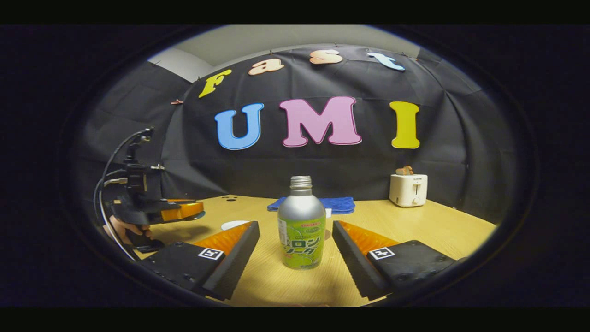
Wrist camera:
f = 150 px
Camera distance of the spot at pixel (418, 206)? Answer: about 0.430 meters
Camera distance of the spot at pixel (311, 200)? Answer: about 0.175 meters
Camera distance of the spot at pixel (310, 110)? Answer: about 0.636 meters
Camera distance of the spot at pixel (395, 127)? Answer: about 0.553 meters
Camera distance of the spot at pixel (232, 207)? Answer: about 0.591 meters
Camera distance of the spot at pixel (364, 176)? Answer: about 0.642 meters
